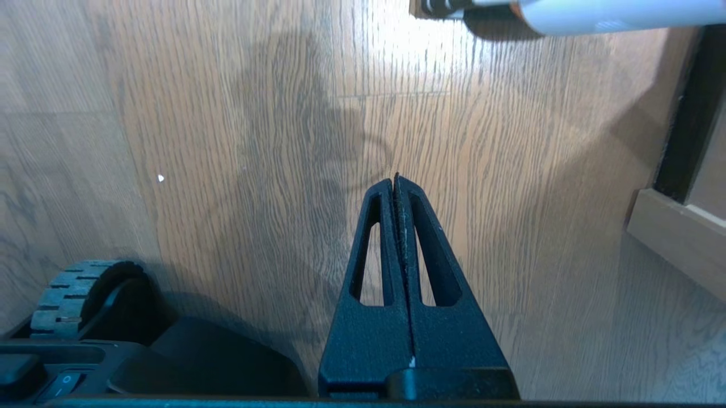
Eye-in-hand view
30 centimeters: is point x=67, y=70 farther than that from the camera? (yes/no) yes
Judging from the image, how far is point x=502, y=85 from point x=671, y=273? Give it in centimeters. 36.6 centimeters
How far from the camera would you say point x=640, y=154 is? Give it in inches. 16.8 inches
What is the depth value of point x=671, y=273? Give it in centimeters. 49.3 centimeters
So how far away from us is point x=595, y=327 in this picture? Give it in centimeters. 52.8 centimeters
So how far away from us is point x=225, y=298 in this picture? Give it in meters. 0.516 meters
